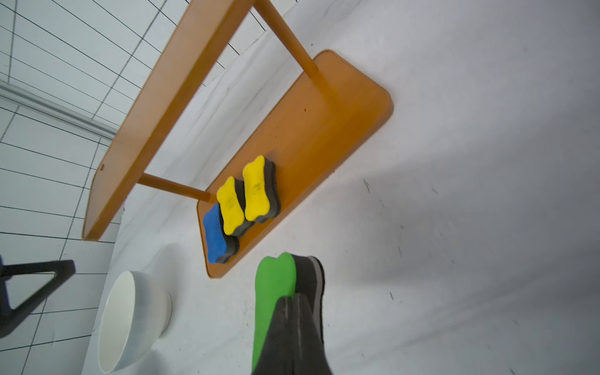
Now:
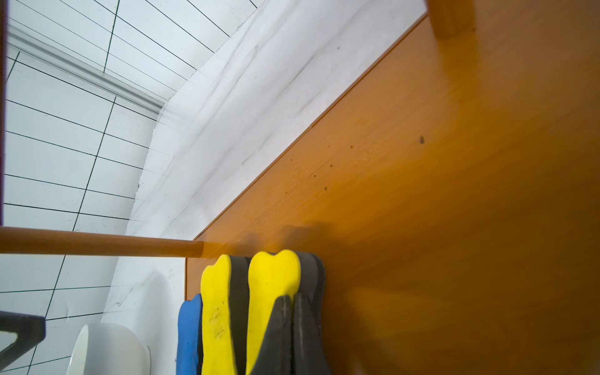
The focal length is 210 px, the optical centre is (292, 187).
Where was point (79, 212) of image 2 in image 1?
[67, 238]
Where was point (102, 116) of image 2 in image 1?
[88, 154]
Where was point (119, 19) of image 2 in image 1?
[121, 78]
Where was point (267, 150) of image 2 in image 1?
[243, 136]
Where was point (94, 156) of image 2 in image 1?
[81, 187]
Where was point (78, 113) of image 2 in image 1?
[68, 153]
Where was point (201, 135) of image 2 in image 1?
[192, 146]
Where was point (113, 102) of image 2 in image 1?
[98, 142]
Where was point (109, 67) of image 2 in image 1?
[98, 114]
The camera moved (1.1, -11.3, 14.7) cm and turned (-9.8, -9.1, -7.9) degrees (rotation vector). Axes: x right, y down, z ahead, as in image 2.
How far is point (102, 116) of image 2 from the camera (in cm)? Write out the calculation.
In image 1: (88, 154)
Lens distortion: small
Corrected for the turn = (88, 154) rotated by (9.8, 9.1, 7.9) degrees = (145, 99)
Parallax in x = 145 - 102 = 43 px
Pixels from centre = 145 - 292 = -147 px
Depth = (focal length * move right - pixels from centre * move ahead) / parallax = (210 * 1.1 - (-147) * 14.7) / 43 = (231 - (-2160.9)) / 43 = 2391.9 / 43 = 55.6 cm
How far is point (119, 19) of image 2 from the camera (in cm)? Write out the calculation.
In image 1: (121, 78)
Lens distortion: small, but non-square pixels can throw off triangulation
Depth by eye ~ 36.8 cm
